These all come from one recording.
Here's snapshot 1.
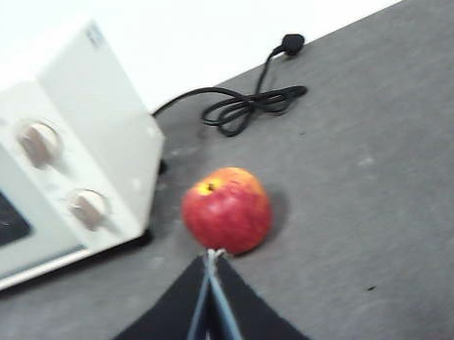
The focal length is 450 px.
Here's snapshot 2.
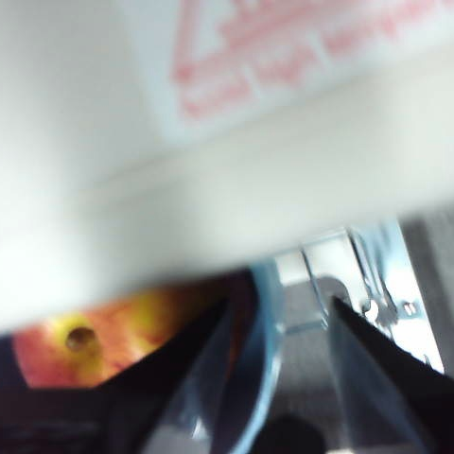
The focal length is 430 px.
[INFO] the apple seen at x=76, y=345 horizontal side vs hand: left
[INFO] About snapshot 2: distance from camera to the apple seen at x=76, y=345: 12.7 cm
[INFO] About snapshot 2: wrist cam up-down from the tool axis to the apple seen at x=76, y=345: 0.6 cm down
